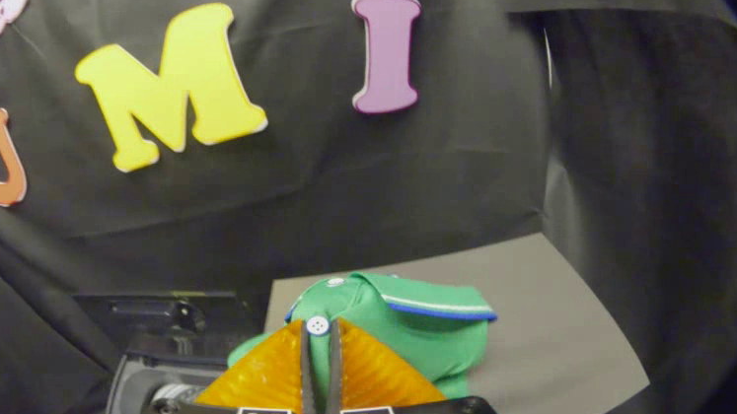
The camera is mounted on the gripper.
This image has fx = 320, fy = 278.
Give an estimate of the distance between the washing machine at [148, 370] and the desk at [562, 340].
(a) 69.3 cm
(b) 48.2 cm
a
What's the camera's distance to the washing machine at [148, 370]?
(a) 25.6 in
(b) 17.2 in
b
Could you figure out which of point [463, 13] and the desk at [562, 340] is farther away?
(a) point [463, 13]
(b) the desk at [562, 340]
a
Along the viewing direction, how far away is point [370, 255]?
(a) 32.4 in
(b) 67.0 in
a
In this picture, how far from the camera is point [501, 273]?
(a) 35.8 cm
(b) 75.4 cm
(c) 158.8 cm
a
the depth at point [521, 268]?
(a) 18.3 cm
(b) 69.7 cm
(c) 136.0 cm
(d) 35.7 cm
d
